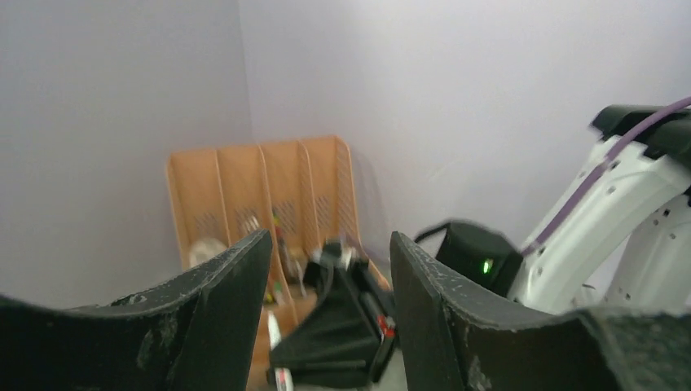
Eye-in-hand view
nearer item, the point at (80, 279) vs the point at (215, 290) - The point at (215, 290).
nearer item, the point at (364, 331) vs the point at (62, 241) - The point at (364, 331).
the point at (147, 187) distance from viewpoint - 64.5 cm.
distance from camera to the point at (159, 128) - 64.4 cm.
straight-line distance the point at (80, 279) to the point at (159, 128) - 28.7 cm.
